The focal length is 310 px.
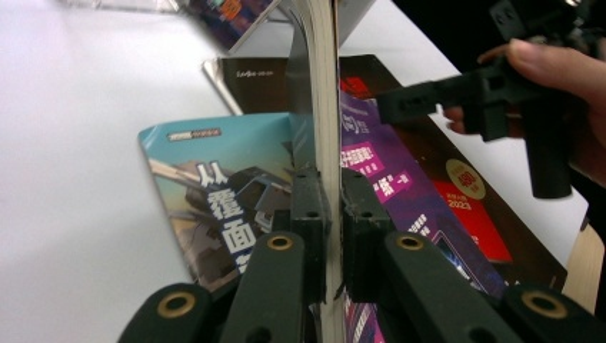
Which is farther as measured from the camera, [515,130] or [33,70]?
[515,130]

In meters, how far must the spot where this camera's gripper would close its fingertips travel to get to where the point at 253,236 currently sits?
0.057

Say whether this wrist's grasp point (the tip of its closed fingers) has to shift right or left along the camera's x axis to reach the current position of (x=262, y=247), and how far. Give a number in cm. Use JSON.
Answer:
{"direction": "left", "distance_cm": 1.8}

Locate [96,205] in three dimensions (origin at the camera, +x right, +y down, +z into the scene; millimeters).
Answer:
(-90, 15, 134)

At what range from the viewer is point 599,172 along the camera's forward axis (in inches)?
8.34

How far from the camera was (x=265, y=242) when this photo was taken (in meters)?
0.069

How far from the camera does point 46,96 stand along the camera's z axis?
0.497ft

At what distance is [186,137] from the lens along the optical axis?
0.567 feet

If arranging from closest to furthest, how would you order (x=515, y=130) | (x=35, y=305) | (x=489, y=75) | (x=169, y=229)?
(x=35, y=305) → (x=169, y=229) → (x=489, y=75) → (x=515, y=130)

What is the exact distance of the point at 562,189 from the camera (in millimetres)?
215

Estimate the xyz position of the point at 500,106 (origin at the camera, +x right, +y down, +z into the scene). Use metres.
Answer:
(0.137, -0.045, 0.214)

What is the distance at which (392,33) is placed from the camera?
0.427 meters

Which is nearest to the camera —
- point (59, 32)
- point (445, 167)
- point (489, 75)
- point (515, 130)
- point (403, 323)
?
point (403, 323)

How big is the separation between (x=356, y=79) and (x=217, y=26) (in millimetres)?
135

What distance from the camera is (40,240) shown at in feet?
0.387

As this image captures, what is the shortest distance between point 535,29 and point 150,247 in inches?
10.66

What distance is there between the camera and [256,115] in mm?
205

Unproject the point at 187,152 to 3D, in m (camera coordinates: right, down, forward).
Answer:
(-0.062, -0.011, 0.167)

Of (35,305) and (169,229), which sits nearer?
(35,305)

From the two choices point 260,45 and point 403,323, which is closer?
point 403,323

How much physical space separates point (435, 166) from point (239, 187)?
0.598 ft

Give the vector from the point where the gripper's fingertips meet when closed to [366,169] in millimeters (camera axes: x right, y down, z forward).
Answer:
(35, -9, 103)

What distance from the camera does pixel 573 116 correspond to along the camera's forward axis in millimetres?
215

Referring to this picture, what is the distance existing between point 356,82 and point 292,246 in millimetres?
253

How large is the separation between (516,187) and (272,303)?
35.8cm

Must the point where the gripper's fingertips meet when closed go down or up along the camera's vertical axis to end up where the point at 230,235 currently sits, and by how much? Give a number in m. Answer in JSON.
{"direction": "down", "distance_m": 0.023}
